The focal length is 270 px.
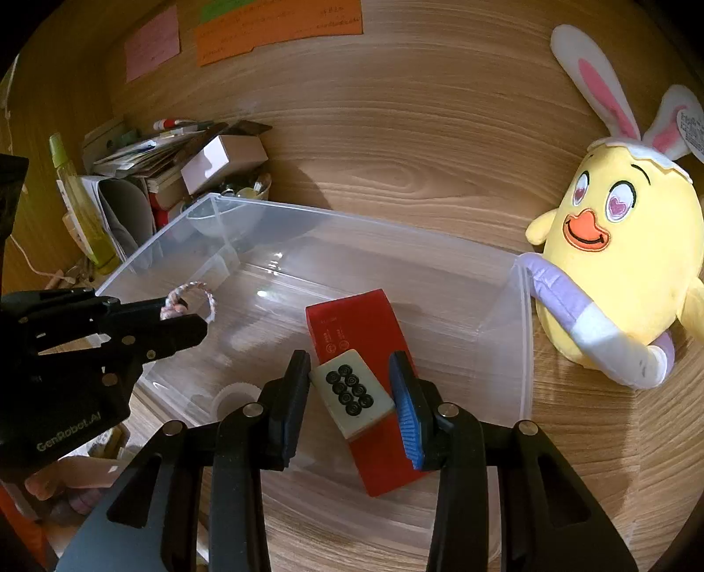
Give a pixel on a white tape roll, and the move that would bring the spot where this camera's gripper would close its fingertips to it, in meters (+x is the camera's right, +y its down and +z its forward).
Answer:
[232,395], offset (-0.067, 0.023, 0.011)

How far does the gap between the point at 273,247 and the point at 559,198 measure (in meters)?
0.28

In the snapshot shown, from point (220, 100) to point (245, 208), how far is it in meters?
0.18

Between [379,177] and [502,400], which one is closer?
[502,400]

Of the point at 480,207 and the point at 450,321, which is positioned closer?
the point at 450,321

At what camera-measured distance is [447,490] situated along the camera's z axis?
0.05 metres

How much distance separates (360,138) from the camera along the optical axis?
0.788ft

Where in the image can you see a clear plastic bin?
(523, 308)

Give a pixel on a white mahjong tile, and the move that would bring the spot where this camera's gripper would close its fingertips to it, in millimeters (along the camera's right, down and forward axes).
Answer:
[352, 391], offset (1, 4, -23)

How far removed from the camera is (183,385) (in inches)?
6.74

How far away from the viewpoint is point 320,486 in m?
0.13

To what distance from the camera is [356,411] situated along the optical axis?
0.10 metres

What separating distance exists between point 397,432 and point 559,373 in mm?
144

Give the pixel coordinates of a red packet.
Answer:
[365, 352]

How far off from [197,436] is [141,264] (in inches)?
6.30

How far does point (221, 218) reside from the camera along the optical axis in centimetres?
22.6

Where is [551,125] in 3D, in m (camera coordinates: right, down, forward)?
(0.182, -0.149, 0.156)

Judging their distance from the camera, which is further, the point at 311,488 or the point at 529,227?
the point at 529,227

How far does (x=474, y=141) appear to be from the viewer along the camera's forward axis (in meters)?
0.20

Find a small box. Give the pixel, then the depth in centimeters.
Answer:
(223, 161), 22.3 centimeters

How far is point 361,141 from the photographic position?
0.24 m

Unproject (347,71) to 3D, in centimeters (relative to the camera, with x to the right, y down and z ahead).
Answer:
(0.0, -20.6, 19.3)
